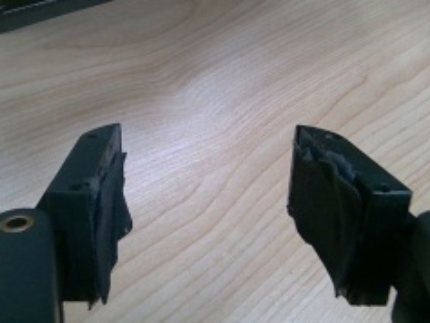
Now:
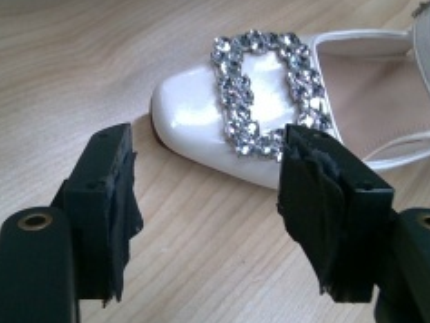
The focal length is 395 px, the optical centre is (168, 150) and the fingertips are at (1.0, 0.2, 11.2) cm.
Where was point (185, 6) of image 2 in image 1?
[246, 47]
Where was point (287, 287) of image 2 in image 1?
[328, 299]
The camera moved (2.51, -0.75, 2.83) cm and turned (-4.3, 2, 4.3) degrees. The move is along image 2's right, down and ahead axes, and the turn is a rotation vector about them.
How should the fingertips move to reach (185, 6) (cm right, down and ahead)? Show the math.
Same point in image 1: (246, 47)
Lens distortion: small
Without the rotation = (246, 47) rotated by (4.3, -2, -4.3) degrees = (224, 10)
Disparity in x = 224 - 185 = 39 px
Pixels from centre = 224 - 168 = 56 px
Depth = (focal length · move right - pixels from centre · move ahead) / disparity = (395 · 2.51 - 56 · 2.83) / 39 = (991.45 - 158.48) / 39 = 832.97 / 39 = 21.4 cm
Right of the camera = (x - centre x) · depth / focal length = (185 - 168) · 21.4 / 395 = 0.9 cm
Down from the camera = (y - centre y) · depth / focal length = (6 - 150) · 21.4 / 395 = -7.8 cm
Offset = (right, down, depth) - fingertips = (0.9, -7.8, 21.4) - (1.0, 0.2, 11.2) = (-0.1, -8.0, 10.2) cm
Would the fingertips close on that exact spot? no
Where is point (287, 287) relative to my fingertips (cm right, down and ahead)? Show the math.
Same point in image 1: (328, 299)
Lens distortion: small
Without the rotation = (328, 299) rotated by (4.3, -2, -4.3) degrees = (318, 253)
Disparity in y = 253 - 287 = -34 px
Pixels from centre = 253 - 150 = 103 px
Depth = (focal length · move down - pixels from centre · move ahead) / disparity = (395 · (-0.75) - 103 · 2.83) / (-34) = (-296.25 - 291.49) / (-34) = -587.74 / (-34) = 17.3 cm
Right of the camera = (x - centre x) · depth / focal length = (287 - 168) · 17.3 / 395 = 5.2 cm
Down from the camera = (y - centre y) · depth / focal length = (287 - 150) · 17.3 / 395 = 6.0 cm
Offset = (right, down, depth) - fingertips = (5.2, 6.0, 17.3) - (1.0, 0.2, 11.2) = (4.2, 5.8, 6.1) cm
Would the fingertips close on that exact spot? no
